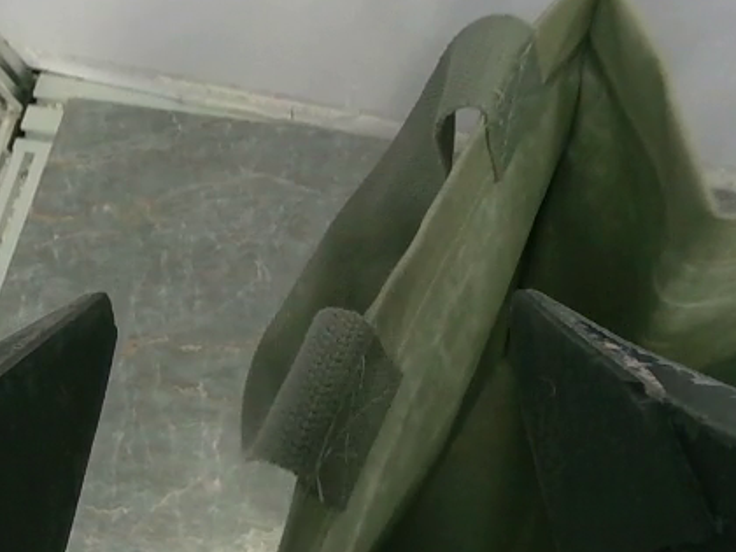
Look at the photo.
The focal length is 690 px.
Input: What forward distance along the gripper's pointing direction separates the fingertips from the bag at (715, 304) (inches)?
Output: 1.3 inches
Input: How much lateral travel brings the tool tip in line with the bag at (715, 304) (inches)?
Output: 5.1 inches to the right
